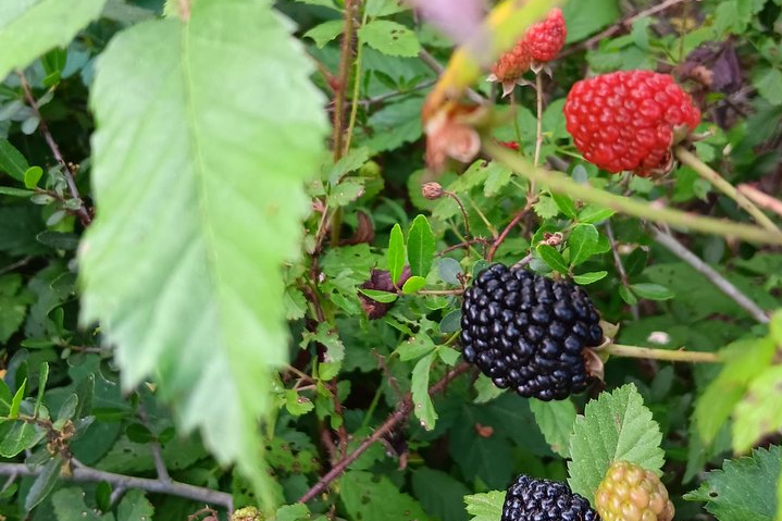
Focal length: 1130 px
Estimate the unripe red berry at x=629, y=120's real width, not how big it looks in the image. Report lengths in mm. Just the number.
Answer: 18
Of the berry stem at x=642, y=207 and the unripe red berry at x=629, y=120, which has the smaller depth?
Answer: berry stem
